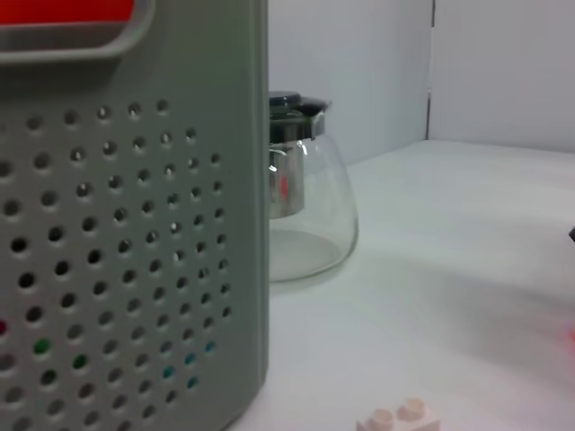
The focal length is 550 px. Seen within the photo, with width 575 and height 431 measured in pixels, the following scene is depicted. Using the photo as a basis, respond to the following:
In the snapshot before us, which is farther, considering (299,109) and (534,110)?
(534,110)

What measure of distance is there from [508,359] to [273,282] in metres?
0.16

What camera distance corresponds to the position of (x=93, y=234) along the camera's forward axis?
163mm

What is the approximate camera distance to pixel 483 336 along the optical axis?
1.013 feet

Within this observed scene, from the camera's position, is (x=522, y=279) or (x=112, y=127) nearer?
(x=112, y=127)

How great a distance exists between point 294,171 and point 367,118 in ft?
1.28

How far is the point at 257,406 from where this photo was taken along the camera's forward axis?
25.7cm

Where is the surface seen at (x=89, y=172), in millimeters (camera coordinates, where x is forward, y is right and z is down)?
(158, -55, -13)

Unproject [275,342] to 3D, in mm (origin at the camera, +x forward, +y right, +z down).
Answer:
(309, -4, 70)

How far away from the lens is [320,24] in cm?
61.8

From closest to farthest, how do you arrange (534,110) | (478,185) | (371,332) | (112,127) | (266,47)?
(112,127), (266,47), (371,332), (478,185), (534,110)

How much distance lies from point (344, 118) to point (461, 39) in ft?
0.81

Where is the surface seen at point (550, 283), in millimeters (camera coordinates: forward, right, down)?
(369, 179, 43)

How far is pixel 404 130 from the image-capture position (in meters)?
0.80

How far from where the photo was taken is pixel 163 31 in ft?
0.55

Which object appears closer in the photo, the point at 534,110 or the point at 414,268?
the point at 414,268

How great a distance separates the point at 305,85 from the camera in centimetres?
61.5

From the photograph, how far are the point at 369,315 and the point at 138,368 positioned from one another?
180mm

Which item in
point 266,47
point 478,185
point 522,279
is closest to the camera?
point 266,47

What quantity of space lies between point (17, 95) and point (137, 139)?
0.04 m

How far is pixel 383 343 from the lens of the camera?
30.5 cm

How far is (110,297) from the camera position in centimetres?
17.2

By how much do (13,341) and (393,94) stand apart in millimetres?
683
